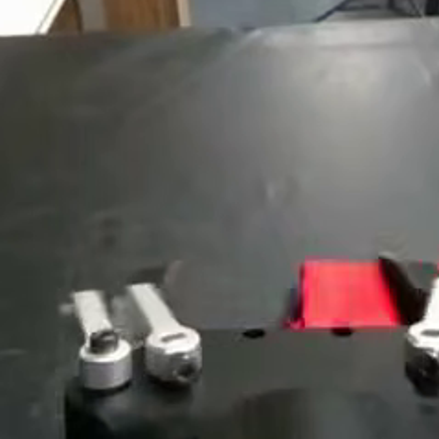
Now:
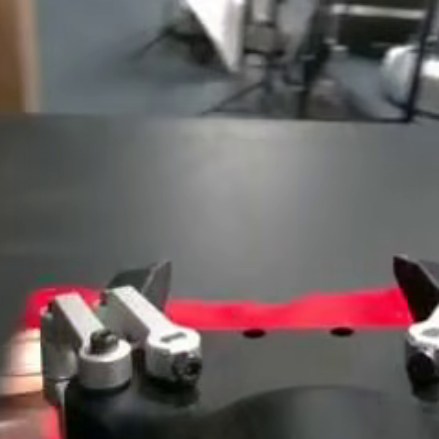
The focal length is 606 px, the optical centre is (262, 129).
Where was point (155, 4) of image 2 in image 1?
out of view
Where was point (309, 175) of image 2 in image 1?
out of view
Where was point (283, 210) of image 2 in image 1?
out of view
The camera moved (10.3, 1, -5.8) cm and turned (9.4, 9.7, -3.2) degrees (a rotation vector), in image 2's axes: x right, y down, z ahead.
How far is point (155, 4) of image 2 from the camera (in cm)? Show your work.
Same point in image 1: out of view, so can't triangulate
Estimated depth ≈ 460.6 cm
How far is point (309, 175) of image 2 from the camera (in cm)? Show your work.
Same point in image 1: out of view, so can't triangulate
Estimated depth ≈ 54.0 cm
